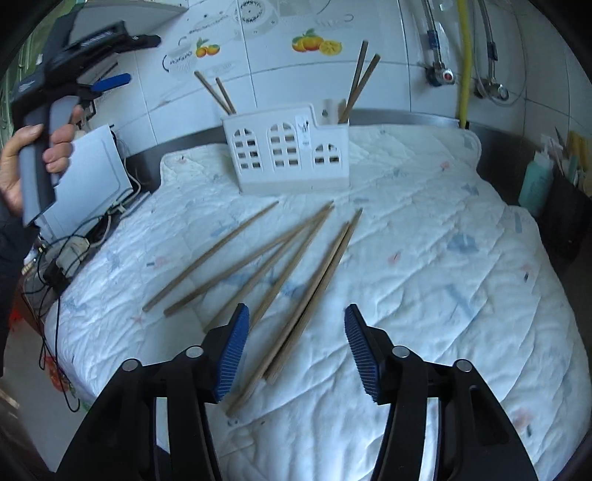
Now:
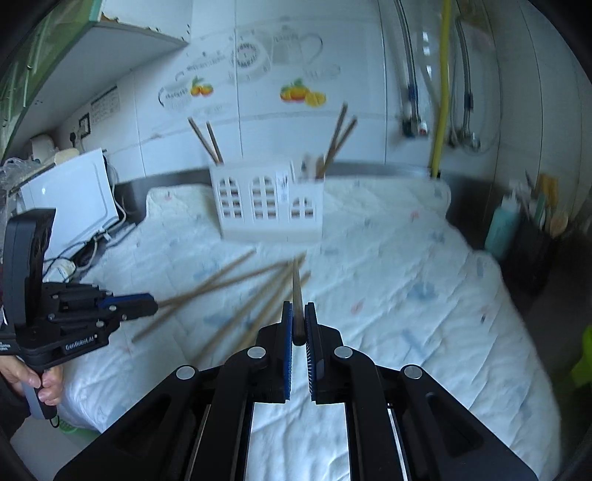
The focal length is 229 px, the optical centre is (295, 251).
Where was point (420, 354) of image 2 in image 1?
[467, 312]
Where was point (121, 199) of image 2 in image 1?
[134, 171]
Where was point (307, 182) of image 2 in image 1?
[330, 127]
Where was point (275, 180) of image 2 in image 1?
[295, 125]
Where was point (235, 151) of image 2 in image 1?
[250, 106]
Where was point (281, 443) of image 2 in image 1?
[310, 422]
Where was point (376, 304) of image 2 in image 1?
[415, 255]
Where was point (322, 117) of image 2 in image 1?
[339, 64]
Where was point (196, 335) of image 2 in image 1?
[213, 297]
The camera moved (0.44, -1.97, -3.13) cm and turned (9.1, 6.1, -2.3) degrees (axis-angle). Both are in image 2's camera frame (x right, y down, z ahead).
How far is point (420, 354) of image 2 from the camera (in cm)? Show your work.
In image 1: (467, 312)
Lens distortion: too large to triangulate
Estimated depth ≈ 18.9 cm
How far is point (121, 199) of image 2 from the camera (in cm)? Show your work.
In image 1: (134, 171)
Lens distortion: too large to triangulate
Estimated depth ≈ 58.6 cm
